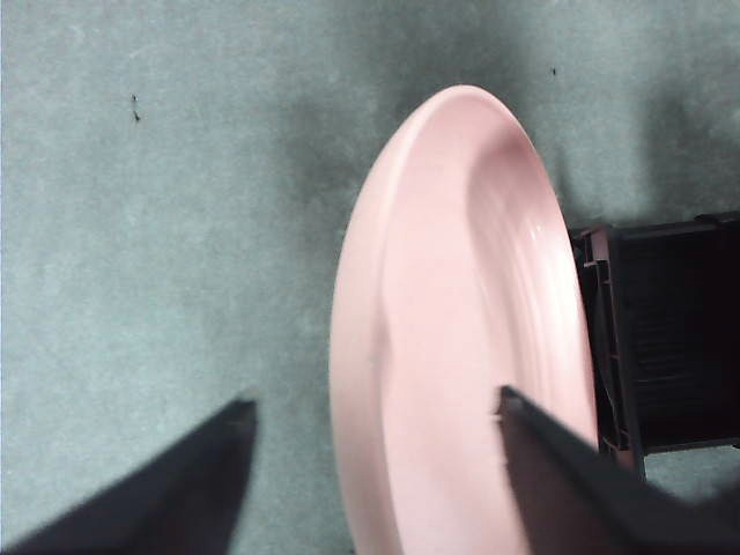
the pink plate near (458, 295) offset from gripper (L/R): right by 0.032 m
